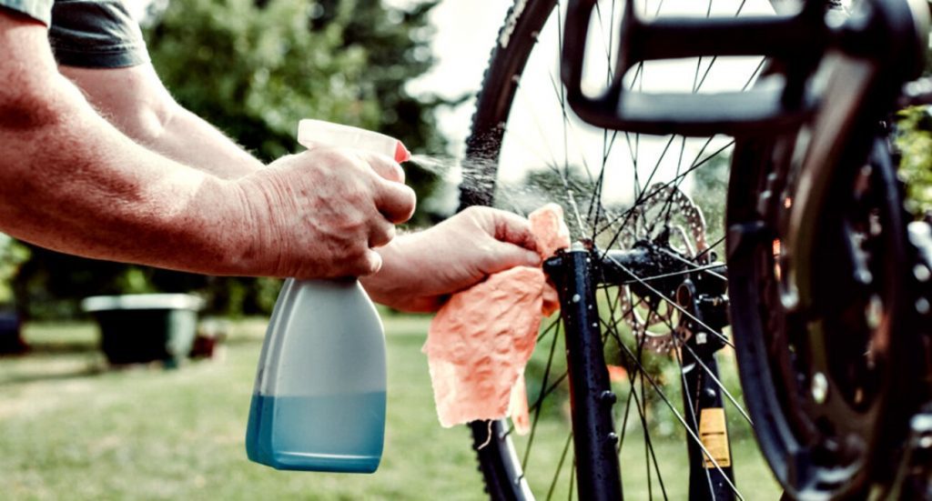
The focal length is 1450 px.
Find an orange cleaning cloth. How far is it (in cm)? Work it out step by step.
Location: (493, 336)
Edge pixels: (450, 425), (556, 205)
Apparent size = sqrt((556 - 450)^2 + (425 - 205)^2) = 244 px
Actual size ≈ 19.8 cm
Depth = focal length * actual size / apparent size = 1450 * 19.8 / 244 = 117.7 cm
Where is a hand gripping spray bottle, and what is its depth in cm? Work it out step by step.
Location: (321, 357)
Edge pixels: (310, 469), (347, 125)
Apparent size = sqrt((347 - 310)^2 + (469 - 125)^2) = 346 px
Actual size ≈ 25.9 cm
Depth = focal length * actual size / apparent size = 1450 * 25.9 / 346 = 108.5 cm
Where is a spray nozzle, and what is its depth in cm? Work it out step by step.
Location: (349, 139)
Edge pixels: (298, 128), (410, 153)
Apparent size = sqrt((410 - 298)^2 + (153 - 128)^2) = 115 px
Actual size ≈ 8.8 cm
Depth = focal length * actual size / apparent size = 1450 * 8.8 / 115 = 111.0 cm
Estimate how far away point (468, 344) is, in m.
1.17
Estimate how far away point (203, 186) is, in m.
1.00
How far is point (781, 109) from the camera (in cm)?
74.9
